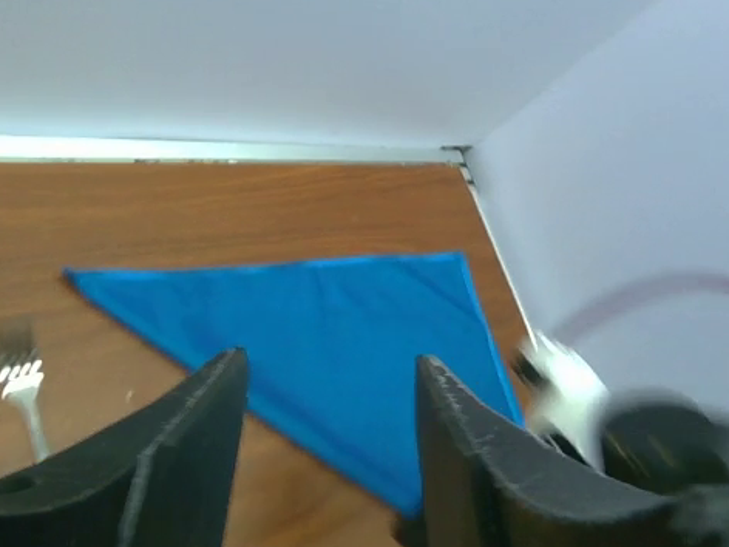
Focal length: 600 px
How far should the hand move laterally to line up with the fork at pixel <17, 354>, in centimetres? 25.1 centimetres left or so.
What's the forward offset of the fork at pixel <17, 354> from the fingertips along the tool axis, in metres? The fork at pixel <17, 354>: 0.172 metres.
